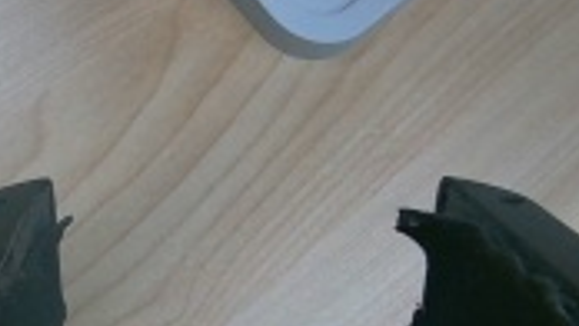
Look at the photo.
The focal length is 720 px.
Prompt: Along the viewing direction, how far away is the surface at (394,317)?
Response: Around 0.224 meters.

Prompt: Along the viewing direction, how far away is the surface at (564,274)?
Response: Around 0.086 meters.

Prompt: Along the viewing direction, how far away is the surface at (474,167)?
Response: Around 0.247 meters.

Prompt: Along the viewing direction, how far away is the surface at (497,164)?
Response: Around 0.250 meters.

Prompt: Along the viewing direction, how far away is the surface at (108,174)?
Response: Around 0.209 meters.

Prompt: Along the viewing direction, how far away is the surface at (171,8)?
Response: Around 0.229 meters.

